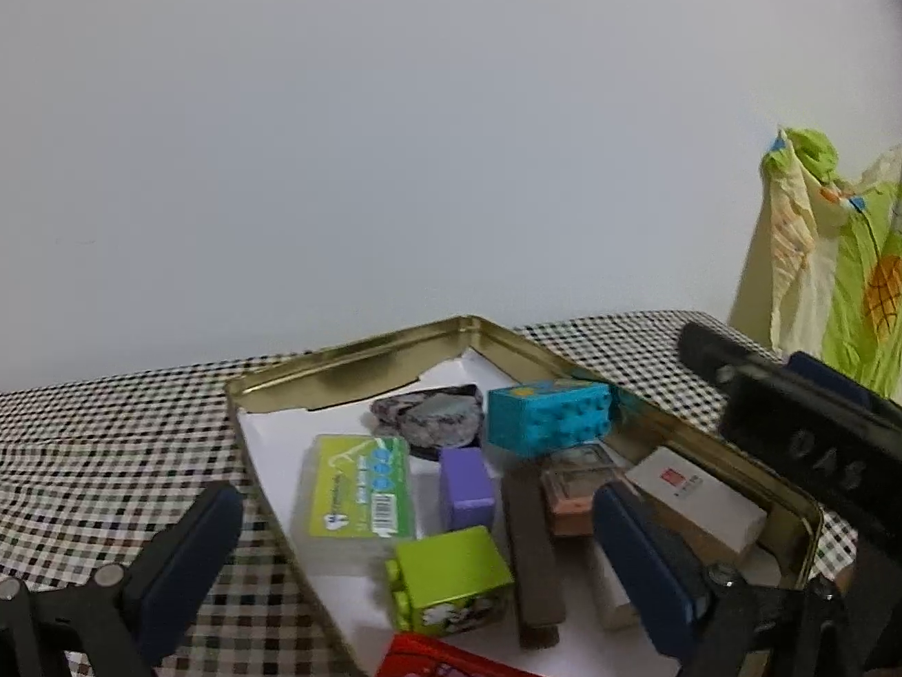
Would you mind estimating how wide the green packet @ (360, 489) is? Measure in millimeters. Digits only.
43

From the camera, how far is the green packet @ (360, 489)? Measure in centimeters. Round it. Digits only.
18

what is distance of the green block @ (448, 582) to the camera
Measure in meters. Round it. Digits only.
0.13

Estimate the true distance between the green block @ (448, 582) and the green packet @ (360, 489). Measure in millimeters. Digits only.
64

